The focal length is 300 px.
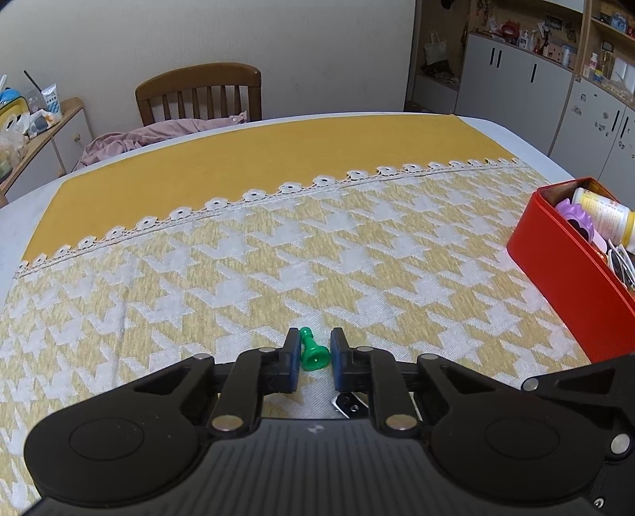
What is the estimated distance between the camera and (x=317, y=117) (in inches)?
16.12

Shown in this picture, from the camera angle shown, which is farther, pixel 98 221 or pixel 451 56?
pixel 451 56

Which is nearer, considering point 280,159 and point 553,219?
point 553,219

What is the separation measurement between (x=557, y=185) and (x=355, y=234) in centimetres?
20.4

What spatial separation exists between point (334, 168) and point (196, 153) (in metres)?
0.175

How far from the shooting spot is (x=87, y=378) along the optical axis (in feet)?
0.467

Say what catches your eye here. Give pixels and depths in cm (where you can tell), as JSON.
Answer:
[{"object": "green chess pawn", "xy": [312, 351], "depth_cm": 14.7}, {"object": "wooden chair", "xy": [199, 93], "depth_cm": 81.1}, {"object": "purple toy", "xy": [578, 218]}, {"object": "yellow-capped bottle", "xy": [607, 216]}, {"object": "red box", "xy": [568, 294], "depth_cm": 16.7}, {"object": "nail clipper", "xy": [349, 405], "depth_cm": 13.9}]

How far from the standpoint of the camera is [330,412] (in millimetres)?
142

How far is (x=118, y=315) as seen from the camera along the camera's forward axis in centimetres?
17.6

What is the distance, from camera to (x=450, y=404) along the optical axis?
0.201 feet

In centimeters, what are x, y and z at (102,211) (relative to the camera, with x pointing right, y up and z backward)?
(-23.1, 5.8, -25.9)

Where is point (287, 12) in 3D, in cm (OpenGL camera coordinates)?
(-9.5, 85.4, -73.6)

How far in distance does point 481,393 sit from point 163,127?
92.8 centimetres

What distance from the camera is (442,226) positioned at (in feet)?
0.796

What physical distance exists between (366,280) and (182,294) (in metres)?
0.128

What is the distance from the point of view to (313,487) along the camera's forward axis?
0.042m

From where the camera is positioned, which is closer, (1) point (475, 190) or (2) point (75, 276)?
(2) point (75, 276)

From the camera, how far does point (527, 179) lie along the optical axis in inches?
12.60
